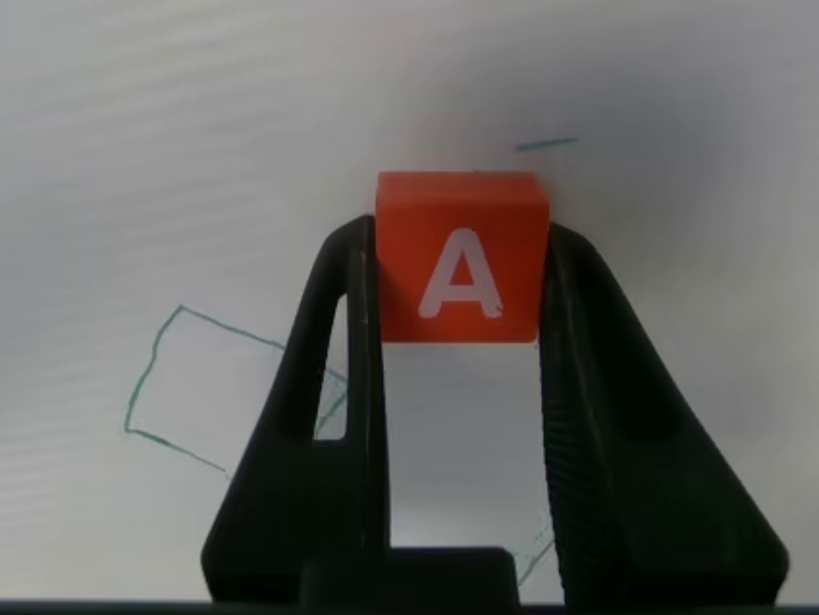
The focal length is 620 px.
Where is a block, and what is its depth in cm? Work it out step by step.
Location: (459, 220)
Opposite edges: (462, 172), (462, 342)
Apparent size = 342 - 172 = 170 px
True size: about 3.1 cm
Depth = focal length * true size / apparent size = 620 * 3.1 / 170 = 11.3 cm
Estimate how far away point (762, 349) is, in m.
0.120
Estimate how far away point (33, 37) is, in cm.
10.4
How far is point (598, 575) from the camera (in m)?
0.071
